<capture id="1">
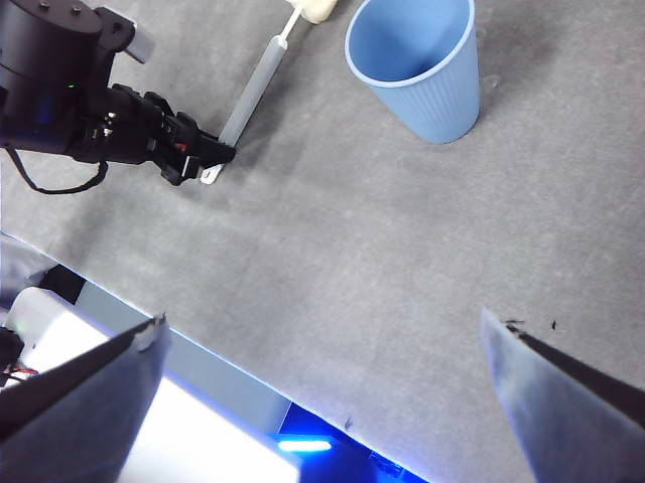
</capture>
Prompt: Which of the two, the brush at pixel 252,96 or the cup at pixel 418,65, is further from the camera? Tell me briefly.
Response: The brush is further away.

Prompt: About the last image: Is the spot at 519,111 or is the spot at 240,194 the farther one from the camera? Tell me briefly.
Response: That would be the spot at 240,194.

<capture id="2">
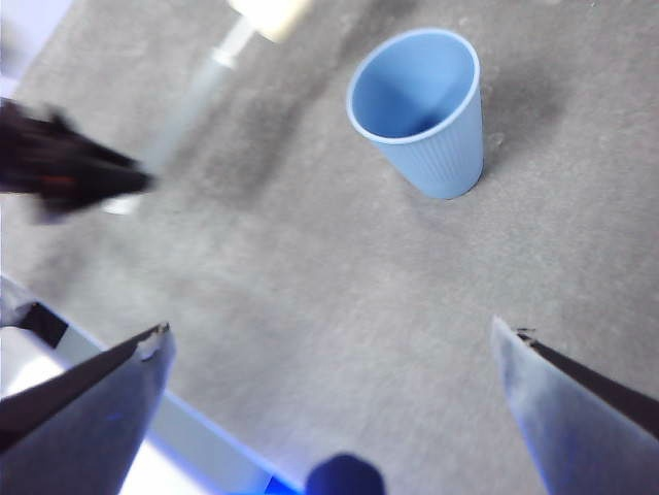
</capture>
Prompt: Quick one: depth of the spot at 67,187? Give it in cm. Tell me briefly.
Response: Maybe 30.5 cm.

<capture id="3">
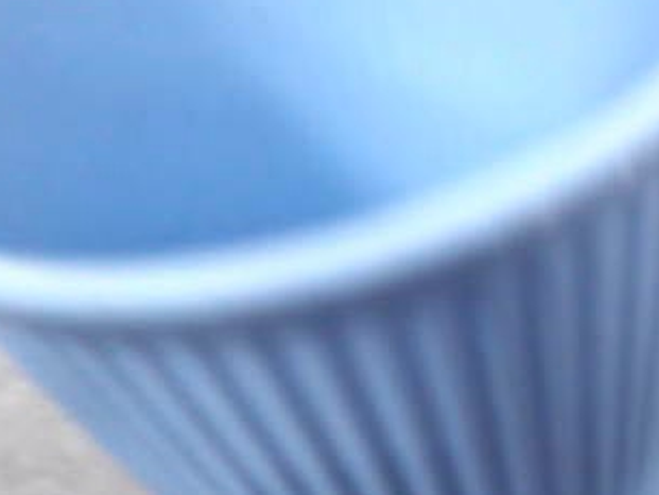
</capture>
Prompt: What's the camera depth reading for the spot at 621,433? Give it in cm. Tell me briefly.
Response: I'd say 8.2 cm.

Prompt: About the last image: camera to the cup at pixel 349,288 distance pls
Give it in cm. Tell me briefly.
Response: It's 5.9 cm away.

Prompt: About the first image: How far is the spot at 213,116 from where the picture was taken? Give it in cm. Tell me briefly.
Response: About 49.8 cm.

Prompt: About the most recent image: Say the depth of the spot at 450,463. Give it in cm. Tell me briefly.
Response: About 7.5 cm.

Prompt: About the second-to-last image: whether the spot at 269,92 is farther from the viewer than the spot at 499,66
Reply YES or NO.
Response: YES.

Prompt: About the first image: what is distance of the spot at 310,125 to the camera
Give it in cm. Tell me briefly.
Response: 43.6 cm from the camera.

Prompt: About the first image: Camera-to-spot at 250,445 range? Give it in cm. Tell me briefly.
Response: Its depth is about 37.5 cm.

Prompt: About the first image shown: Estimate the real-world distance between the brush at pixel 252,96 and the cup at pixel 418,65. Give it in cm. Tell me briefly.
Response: That's roughly 18.0 cm.

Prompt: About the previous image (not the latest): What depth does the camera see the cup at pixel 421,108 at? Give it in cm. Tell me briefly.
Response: Roughly 35.1 cm from the viewpoint.

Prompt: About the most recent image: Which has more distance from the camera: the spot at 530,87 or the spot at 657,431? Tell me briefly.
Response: The spot at 530,87, it's more distant.

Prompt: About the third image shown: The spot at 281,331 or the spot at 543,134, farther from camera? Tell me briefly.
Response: The spot at 543,134, it's more distant.

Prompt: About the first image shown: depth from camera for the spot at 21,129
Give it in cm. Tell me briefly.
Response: Estimated at 31.7 cm.

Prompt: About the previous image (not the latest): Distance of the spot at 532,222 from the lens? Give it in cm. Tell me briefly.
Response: Its depth is about 33.0 cm.

